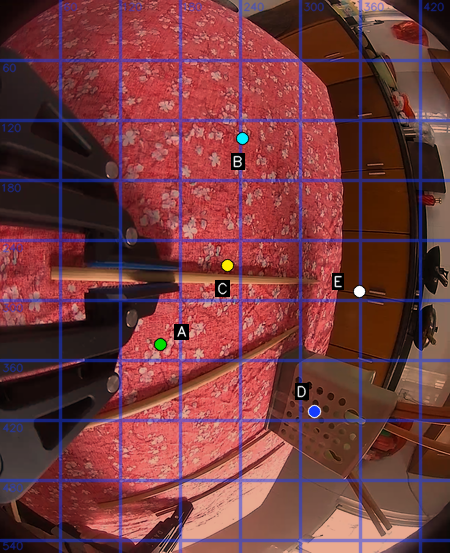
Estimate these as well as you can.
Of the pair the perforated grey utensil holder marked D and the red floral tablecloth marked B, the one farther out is the perforated grey utensil holder.
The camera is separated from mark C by 16.2 centimetres.
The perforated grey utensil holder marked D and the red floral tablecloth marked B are 28.2 centimetres apart.
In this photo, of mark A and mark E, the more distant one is mark E.
